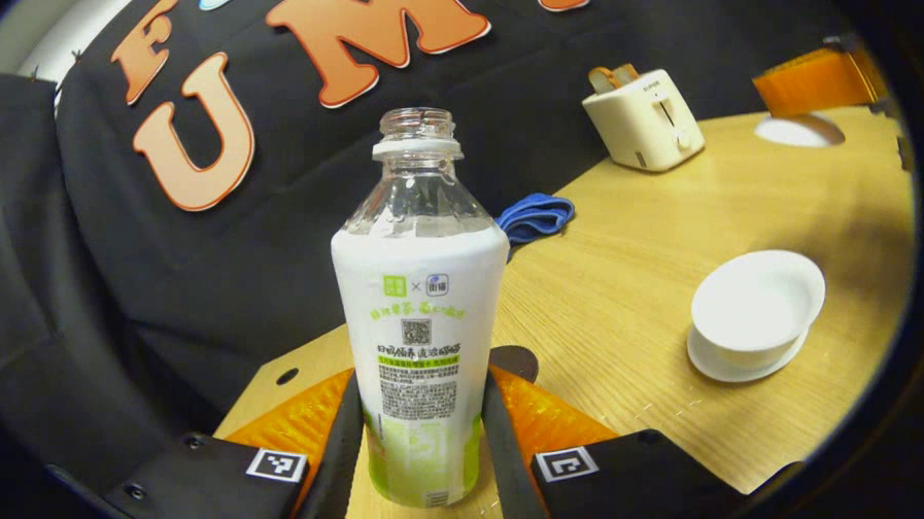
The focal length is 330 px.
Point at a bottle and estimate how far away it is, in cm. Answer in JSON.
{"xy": [421, 246], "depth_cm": 8.3}
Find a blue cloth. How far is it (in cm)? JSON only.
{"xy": [536, 218], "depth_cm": 44.7}
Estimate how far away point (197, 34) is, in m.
0.46
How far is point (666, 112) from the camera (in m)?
0.35
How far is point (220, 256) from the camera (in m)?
0.55
